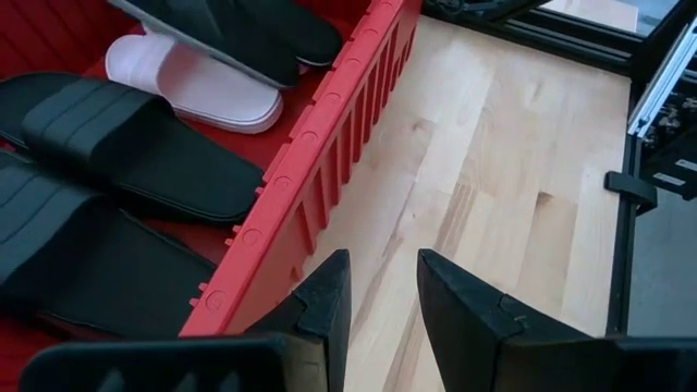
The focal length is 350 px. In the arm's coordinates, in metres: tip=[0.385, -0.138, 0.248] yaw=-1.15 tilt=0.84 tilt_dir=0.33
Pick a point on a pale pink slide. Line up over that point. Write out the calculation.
Pale pink slide: pixel (192, 80)
Spot straight below the gripper: (338, 344)
Error right in the image ≈ -0.183 m
Error up in the image ≈ 0.292 m
Image right, in the arm's axes = (cos(yaw), sin(yaw)) = (cos(-1.15), sin(-1.15)) = (0.408, -0.913)
Image up, in the arm's axes = (-sin(yaw), cos(yaw)) = (0.913, 0.408)
Move = error right × image right + error up × image up = -0.183 × (0.408, -0.913) + 0.292 × (0.913, 0.408) = (0.192, 0.286) m
Goal = tip + move = (0.385, -0.138) + (0.192, 0.286) = (0.577, 0.148) m
Length of the move = √(0.192² + 0.286²) = 0.344 m
Lined up before moving (within 0.02 m)? 0.344 ≥ 0.02, so no
